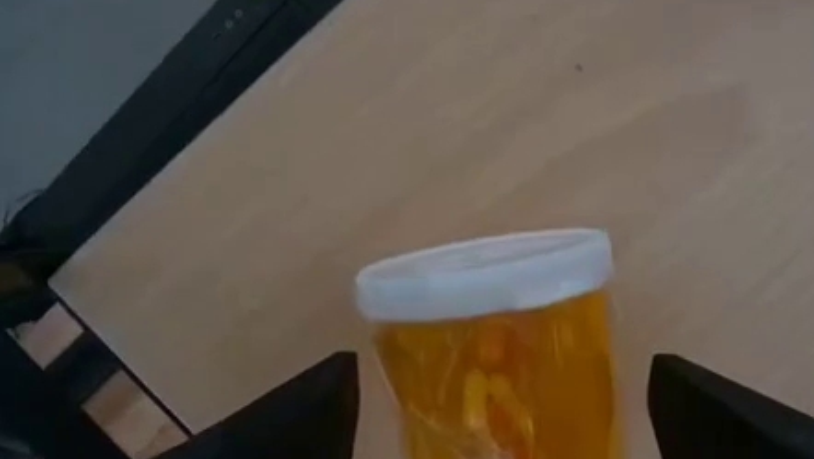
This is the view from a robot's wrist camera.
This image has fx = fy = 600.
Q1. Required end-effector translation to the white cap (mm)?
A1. Left 6mm, then up 20mm, then forward 4mm.

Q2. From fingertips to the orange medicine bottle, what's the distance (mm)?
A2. 11mm.

